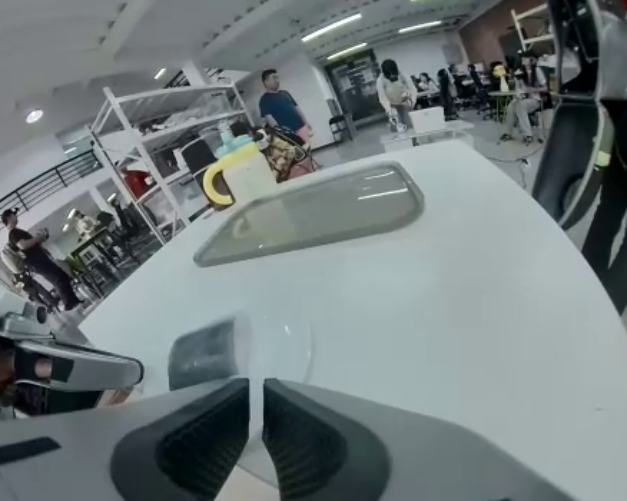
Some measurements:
From where the picture was taken, the plate at [295, 338] is about 6.2 inches away.
The depth of the surface at [182, 126] is 69.7 inches.
The picture puts the surface at [112, 102] at a depth of 44.0 inches.
When the surface at [239, 241] and the surface at [212, 171] are compared by distance to the camera, the closer is the surface at [239, 241].
Along the optical axis, the surface at [317, 102] is offset behind the surface at [435, 272] by 182.9 inches.
The depth at the surface at [342, 337] is 5.9 inches.
